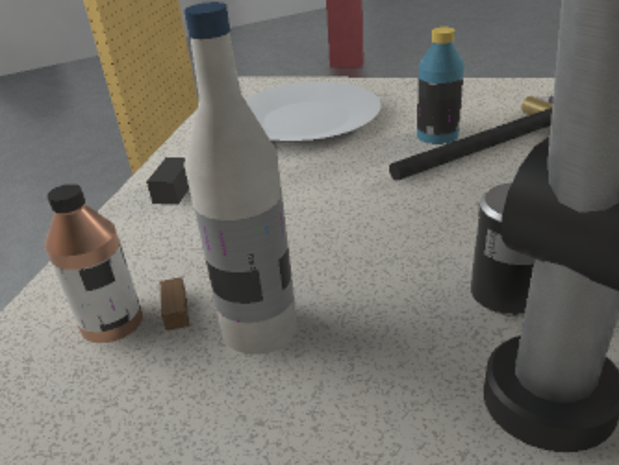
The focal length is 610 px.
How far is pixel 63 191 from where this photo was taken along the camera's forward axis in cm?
54.8

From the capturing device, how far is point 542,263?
0.413m

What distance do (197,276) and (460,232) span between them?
309 mm

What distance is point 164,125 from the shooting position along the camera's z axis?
7.617 feet

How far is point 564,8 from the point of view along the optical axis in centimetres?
31.4

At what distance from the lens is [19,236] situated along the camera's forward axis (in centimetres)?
205.0

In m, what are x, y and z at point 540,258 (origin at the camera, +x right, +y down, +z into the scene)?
(0.154, 0.018, 0.408)

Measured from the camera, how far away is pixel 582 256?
373 millimetres

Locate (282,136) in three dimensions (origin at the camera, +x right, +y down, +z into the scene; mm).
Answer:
(-42, -149, 968)

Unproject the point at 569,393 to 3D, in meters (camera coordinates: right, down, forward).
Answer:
(0.194, 0.120, 0.448)

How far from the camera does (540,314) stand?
42.7 cm

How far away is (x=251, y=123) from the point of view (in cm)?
47.7

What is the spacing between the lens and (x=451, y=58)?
2.824 ft
